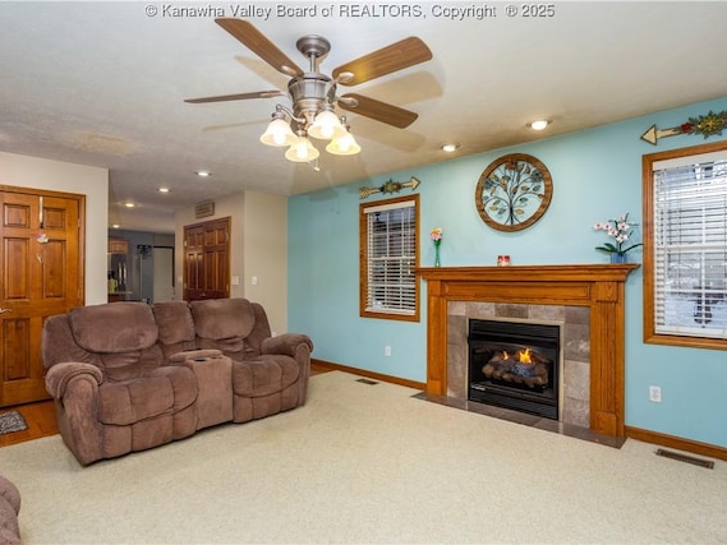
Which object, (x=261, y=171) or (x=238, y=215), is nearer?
(x=261, y=171)

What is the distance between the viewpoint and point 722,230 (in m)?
3.04

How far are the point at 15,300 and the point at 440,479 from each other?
429cm

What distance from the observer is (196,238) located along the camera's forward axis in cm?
681

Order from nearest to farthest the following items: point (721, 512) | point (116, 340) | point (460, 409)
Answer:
point (721, 512)
point (116, 340)
point (460, 409)

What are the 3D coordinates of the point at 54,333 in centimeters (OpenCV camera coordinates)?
(-234, 46, 309)

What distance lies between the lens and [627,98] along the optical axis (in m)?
2.96

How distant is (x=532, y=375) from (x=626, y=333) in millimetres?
908

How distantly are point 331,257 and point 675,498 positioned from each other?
168 inches

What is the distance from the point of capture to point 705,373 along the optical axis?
3.04 meters

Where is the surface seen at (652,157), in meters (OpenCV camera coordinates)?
(2.18, -0.87, 3.26)

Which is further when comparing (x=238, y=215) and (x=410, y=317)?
(x=238, y=215)

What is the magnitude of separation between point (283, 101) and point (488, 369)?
3106 mm

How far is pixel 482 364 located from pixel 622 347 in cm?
128

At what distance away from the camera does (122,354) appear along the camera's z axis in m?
3.37

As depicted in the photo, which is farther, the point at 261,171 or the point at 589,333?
the point at 261,171

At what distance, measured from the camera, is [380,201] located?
5.18 meters

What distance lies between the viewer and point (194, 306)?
396 cm

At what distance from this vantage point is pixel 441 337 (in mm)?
4485

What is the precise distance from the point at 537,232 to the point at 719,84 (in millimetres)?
1564

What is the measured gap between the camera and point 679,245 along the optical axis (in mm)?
3201

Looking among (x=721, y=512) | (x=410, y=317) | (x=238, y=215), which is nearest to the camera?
(x=721, y=512)

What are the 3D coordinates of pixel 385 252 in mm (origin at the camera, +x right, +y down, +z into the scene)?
(263, -251, 5200)
